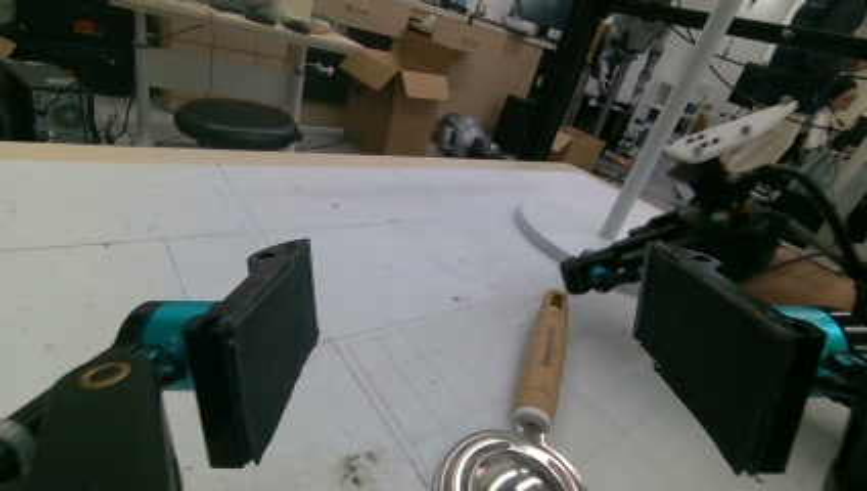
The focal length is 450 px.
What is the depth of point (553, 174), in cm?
72.2
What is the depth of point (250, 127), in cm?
114.7
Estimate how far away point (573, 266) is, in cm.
33.5
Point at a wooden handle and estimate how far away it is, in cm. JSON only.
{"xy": [534, 414], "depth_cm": 22.9}
